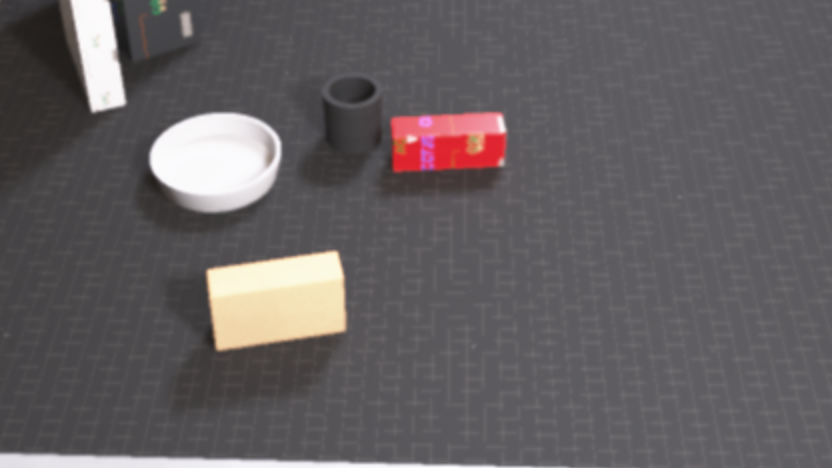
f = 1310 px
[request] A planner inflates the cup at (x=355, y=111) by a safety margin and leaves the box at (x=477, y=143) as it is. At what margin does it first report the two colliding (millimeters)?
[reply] 14
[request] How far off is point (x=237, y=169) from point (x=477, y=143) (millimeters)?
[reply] 182
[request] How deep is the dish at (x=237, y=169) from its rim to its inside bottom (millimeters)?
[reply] 16
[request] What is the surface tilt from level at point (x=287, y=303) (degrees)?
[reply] 90
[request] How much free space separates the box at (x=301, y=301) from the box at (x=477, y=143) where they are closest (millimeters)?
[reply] 146
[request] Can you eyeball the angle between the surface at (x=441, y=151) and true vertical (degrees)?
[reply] 0
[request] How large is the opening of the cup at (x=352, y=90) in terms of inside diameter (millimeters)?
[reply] 36
